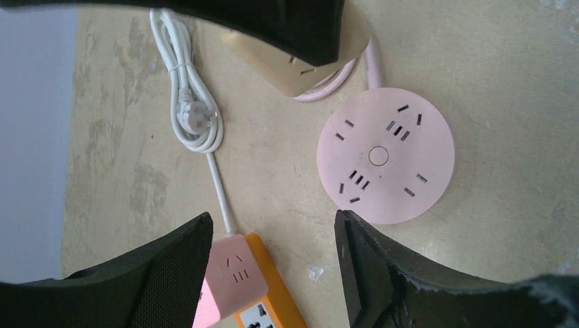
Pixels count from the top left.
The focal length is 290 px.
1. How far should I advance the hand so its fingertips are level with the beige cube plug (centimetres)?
5.5
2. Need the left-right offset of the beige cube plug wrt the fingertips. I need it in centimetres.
0.7 to the right
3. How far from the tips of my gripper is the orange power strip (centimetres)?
16.2
